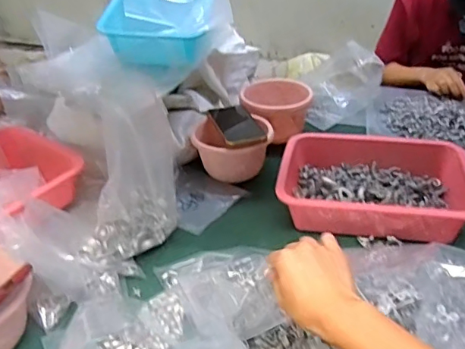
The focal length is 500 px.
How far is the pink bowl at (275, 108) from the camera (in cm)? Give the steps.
Opposite edges: (239, 98), (312, 98)
Actual span ≈ 15.7 cm
Span in pixels = 312 - 239 = 73 px
Distance = focal length * actual span / span in pixels = 500 * 15.7 / 73 = 107.5 cm
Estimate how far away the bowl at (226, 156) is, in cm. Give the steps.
Opposite edges: (191, 139), (272, 139)
Actual span ≈ 15.2 cm
Span in pixels = 272 - 191 = 81 px
Distance = focal length * actual span / span in pixels = 500 * 15.2 / 81 = 93.8 cm
